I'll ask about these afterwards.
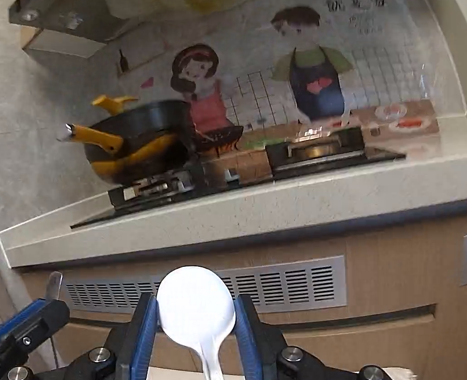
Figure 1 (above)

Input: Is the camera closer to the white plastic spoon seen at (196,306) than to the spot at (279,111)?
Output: yes
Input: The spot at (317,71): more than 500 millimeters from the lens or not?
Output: yes
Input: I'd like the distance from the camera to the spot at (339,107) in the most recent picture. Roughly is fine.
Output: 825 millimeters
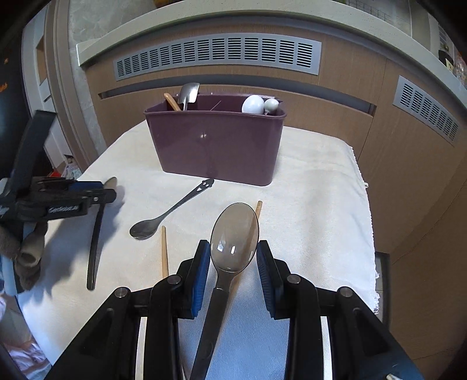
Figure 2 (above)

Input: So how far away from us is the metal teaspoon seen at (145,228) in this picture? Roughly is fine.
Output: 202 millimeters
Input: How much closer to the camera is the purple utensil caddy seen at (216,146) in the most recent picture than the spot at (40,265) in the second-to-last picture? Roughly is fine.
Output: 331 millimeters
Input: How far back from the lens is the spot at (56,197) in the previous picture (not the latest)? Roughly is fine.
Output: 789 millimeters
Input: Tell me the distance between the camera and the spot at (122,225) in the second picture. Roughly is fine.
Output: 205 millimeters
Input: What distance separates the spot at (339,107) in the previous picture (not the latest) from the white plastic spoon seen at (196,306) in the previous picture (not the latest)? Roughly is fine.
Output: 854 millimeters
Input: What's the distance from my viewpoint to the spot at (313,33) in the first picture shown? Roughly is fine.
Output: 794 millimeters
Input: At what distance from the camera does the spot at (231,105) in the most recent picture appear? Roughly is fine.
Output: 243 millimeters
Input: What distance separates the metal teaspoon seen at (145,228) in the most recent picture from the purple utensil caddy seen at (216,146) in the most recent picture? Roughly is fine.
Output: 134 millimeters
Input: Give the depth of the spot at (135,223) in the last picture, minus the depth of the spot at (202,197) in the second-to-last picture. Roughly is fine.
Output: -204 millimeters
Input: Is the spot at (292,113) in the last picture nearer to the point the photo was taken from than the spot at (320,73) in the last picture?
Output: no
